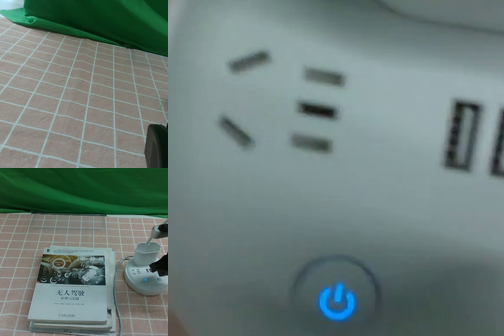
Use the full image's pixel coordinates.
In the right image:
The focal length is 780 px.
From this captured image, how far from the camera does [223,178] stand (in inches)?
5.68

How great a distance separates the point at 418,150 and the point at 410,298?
2.7 centimetres

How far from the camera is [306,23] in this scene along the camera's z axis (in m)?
0.142

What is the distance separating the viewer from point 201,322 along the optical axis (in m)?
0.149

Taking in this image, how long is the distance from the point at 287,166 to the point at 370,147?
1.6 centimetres

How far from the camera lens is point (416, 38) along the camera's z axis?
14.1 centimetres

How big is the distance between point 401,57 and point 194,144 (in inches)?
1.63

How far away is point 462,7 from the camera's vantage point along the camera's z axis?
0.406 feet

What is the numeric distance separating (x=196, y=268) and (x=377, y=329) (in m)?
0.035

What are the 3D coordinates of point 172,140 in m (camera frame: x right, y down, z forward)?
(-0.031, -0.005, 0.146)

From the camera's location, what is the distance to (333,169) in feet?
0.467

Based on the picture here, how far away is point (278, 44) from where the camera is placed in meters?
0.142

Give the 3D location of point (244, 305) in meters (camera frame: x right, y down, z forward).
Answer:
(-0.017, 0.025, 0.146)

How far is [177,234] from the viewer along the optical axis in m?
0.148
